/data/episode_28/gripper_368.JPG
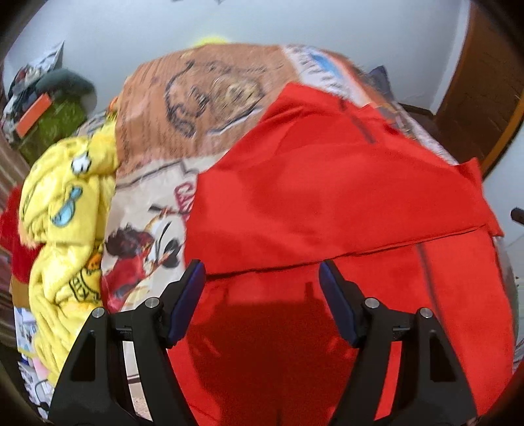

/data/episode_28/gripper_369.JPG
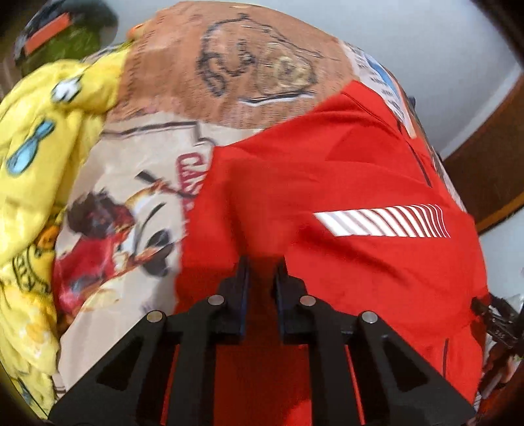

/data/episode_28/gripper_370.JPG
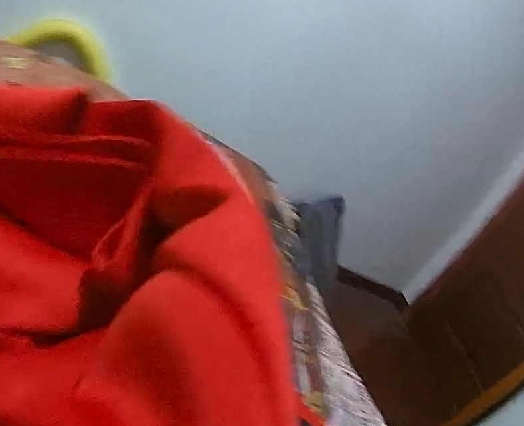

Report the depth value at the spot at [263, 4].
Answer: ~120.7 cm.
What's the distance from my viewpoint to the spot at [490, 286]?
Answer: ~182.6 cm.
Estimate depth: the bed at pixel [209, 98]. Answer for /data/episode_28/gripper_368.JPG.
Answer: ~35.7 cm.
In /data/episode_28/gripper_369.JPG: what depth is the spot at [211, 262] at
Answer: ~13.7 cm.
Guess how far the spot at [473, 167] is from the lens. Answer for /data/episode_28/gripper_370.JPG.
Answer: ~187.1 cm.
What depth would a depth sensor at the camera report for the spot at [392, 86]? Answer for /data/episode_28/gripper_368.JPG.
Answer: ~117.9 cm.
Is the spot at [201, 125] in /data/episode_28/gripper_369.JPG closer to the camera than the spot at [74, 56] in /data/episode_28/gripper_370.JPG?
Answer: Yes.
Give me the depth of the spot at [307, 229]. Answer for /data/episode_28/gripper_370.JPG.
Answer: ~156.7 cm.
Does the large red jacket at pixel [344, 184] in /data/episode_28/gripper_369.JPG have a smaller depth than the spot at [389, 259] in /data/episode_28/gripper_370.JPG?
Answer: Yes.
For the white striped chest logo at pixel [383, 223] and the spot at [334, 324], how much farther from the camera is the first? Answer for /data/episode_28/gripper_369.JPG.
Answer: ~8.7 cm.
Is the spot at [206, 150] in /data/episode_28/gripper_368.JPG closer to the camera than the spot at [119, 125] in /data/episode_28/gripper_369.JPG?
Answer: No.
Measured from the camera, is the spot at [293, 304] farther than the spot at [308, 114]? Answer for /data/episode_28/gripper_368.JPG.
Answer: No.
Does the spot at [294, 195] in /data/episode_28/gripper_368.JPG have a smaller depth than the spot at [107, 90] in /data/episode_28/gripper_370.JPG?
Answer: Yes.
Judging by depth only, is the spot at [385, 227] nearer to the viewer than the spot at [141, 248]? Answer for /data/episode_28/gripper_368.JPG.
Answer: Yes.
